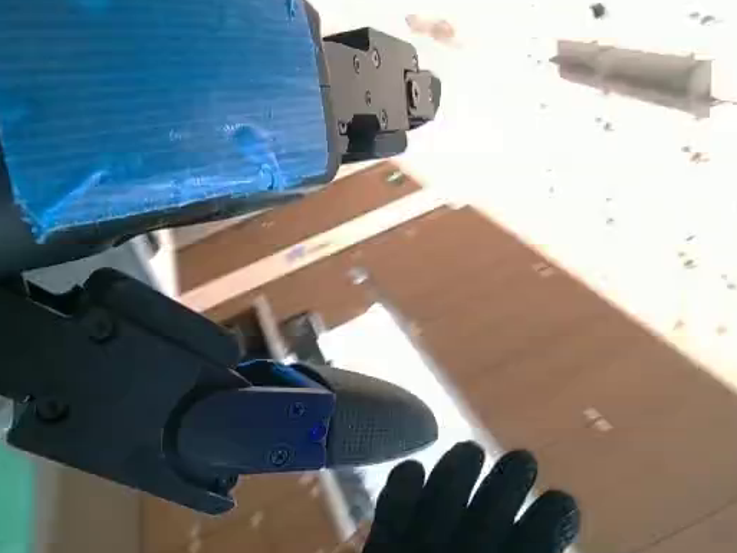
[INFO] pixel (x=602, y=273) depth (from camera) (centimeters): 313.4
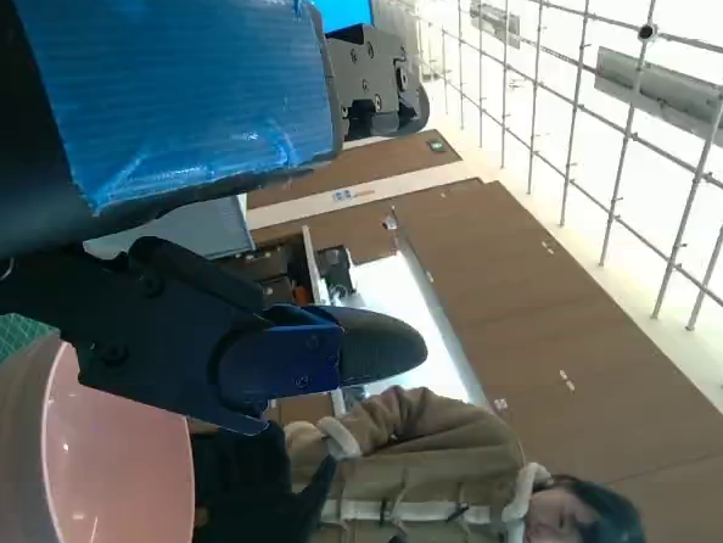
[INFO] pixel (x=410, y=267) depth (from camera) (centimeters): 328.5
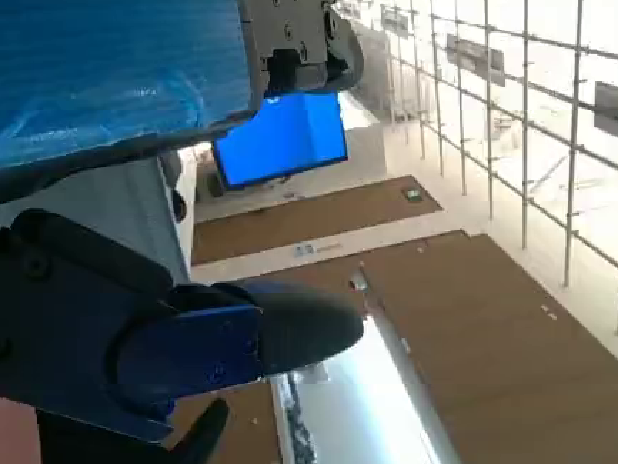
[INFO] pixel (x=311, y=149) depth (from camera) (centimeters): 159.1
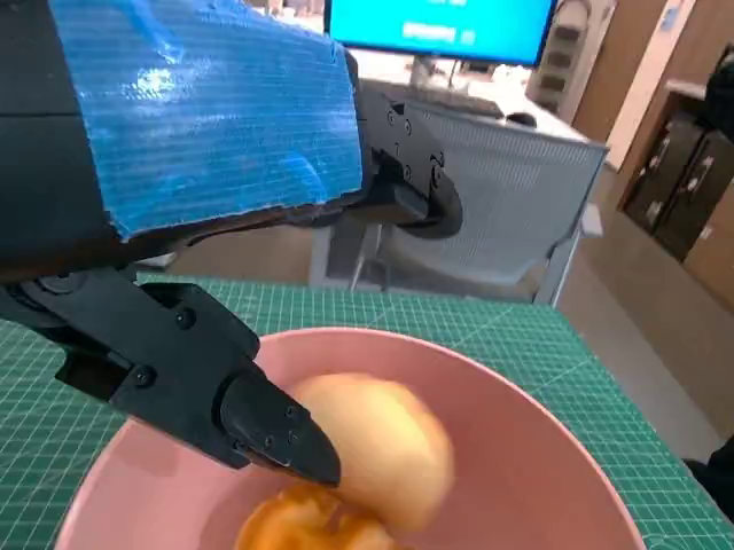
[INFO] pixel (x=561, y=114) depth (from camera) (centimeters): 430.8
